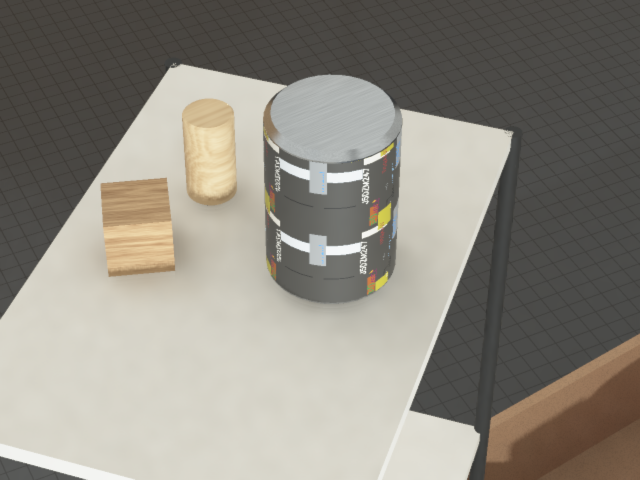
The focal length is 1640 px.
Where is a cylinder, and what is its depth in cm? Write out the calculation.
Pixel: (209, 151)
Opposite edges: (207, 98), (211, 204)
Apparent span = sqrt((211 - 207)^2 + (204 - 98)^2) = 106 px
Real span ≈ 6.4 cm
Depth = focal length * real span / apparent span = 1640 * 6.4 / 106 = 99.0 cm
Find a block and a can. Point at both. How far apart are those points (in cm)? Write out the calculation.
Block: at (137, 227), depth ≈ 91.2 cm
Can: at (331, 187), depth ≈ 85.6 cm
Gap across the image ≈ 10.9 cm
Depth gap = 91.2 - 85.6 = 5.6 cm
Total distance = sqrt(gap across the image^2 + depth gap^2) = sqrt(10.9^2 + 5.6^2) = 12.3 cm
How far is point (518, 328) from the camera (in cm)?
171.0
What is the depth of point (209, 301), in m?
0.920
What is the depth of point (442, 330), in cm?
170.8
